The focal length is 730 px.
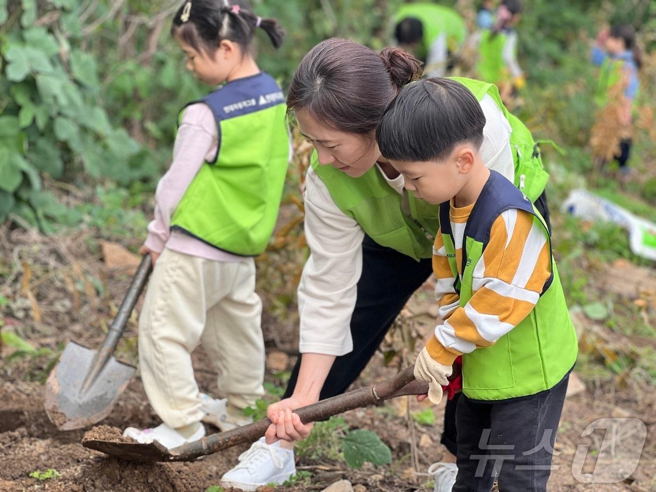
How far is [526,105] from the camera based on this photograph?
7.25 meters

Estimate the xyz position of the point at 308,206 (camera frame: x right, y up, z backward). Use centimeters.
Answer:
(-6, 11, -205)

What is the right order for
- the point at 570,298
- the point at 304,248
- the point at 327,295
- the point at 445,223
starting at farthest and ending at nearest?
1. the point at 570,298
2. the point at 304,248
3. the point at 327,295
4. the point at 445,223

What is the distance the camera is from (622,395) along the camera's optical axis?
337 cm

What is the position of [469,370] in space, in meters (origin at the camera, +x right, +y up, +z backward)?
(0.33, -0.29, -1.73)

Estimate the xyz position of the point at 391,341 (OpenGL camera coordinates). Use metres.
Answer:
(0.23, -0.35, -2.64)

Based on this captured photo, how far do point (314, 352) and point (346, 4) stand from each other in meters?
5.08

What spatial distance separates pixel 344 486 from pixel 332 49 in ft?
4.19

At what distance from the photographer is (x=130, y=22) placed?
14.9ft

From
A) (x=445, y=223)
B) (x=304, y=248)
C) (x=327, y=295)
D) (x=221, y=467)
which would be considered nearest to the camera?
(x=445, y=223)

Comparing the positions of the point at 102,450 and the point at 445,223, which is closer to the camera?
the point at 445,223

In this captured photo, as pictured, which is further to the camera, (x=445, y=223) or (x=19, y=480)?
(x=19, y=480)

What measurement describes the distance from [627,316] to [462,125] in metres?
3.15

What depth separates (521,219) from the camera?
5.08 ft

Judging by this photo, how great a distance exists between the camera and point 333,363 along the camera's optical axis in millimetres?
2197

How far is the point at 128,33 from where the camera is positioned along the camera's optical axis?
177 inches

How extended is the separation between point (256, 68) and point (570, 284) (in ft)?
8.23

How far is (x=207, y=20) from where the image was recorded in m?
2.44

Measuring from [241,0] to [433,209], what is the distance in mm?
1178

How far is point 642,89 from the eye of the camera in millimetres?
8375

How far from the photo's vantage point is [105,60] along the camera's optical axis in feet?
16.5

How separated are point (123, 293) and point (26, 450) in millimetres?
1322

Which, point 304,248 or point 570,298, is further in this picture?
point 570,298
